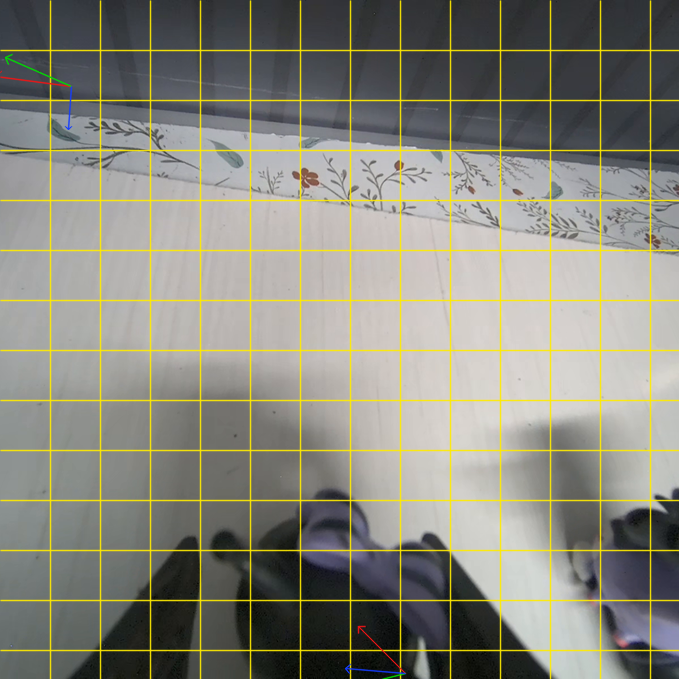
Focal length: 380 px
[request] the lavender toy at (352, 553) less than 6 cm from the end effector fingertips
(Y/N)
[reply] Y.
